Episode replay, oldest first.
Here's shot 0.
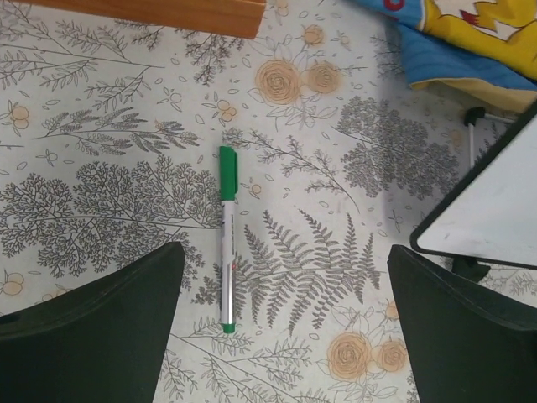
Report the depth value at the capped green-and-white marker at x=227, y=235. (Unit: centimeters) 28
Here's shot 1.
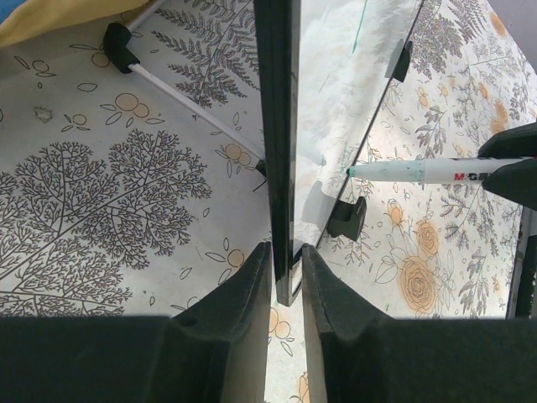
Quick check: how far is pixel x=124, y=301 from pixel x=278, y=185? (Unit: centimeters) 11
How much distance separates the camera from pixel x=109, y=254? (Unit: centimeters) 16
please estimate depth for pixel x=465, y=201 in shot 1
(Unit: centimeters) 32
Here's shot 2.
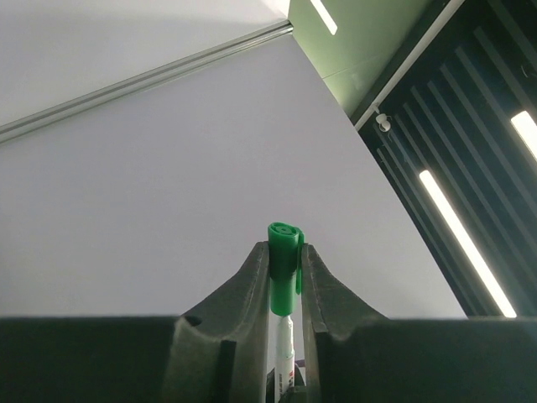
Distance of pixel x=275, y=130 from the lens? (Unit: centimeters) 97
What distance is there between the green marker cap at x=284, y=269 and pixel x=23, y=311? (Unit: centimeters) 86
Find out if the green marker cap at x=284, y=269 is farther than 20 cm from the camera no
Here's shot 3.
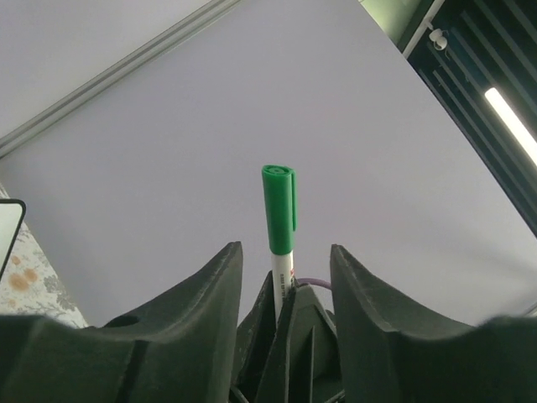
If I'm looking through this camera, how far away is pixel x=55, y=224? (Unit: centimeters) 88
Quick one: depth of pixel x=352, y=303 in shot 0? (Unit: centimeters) 30
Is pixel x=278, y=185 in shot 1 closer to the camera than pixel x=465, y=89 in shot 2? yes
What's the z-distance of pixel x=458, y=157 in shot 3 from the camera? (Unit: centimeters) 82
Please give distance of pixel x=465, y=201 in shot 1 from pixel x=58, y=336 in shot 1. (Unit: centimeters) 35
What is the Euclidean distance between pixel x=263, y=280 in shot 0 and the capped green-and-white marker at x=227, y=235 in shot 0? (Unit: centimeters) 5
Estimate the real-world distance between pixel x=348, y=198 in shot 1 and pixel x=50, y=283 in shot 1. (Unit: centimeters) 18
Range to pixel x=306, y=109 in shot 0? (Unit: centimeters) 31
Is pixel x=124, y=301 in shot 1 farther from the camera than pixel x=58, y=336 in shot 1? yes
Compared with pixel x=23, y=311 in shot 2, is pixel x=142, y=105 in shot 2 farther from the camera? yes
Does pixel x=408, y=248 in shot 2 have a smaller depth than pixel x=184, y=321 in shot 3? no
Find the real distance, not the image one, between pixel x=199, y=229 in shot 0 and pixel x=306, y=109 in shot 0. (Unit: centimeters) 13
